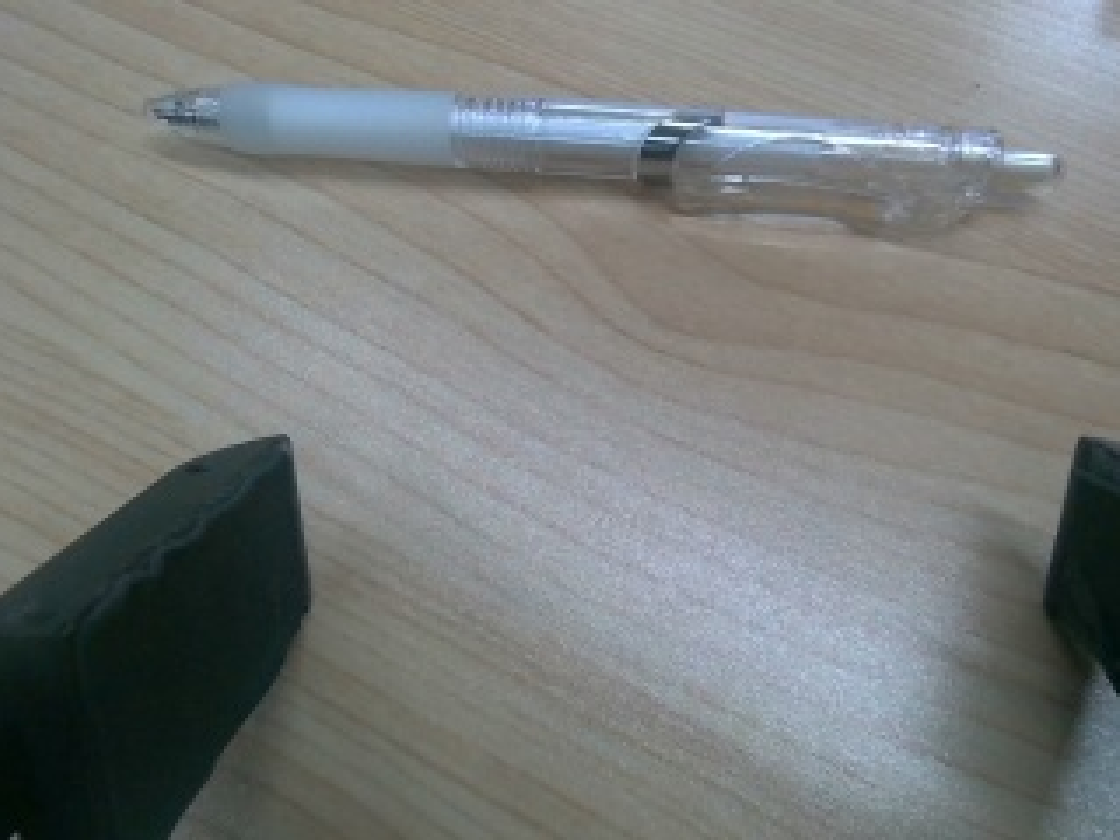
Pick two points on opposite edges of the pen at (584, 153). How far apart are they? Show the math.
Real size ≈ 14.5 cm
Edge pixels: (157, 120), (1033, 188)
Size in pixels = √((1033 − 157)² + (188 − 120)²) = 879 px
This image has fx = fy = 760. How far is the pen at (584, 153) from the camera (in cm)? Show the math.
Depth = focal length × real size / size in pixels = 760 × 14.5 / 879 = 12.5 cm
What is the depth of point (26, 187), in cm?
12.9
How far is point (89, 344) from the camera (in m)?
0.12
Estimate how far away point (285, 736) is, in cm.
9.0
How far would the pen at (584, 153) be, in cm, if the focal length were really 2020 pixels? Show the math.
Depth = focal length × real size / size in pixels = 2020 × 14.5 / 879 = 33.3 cm
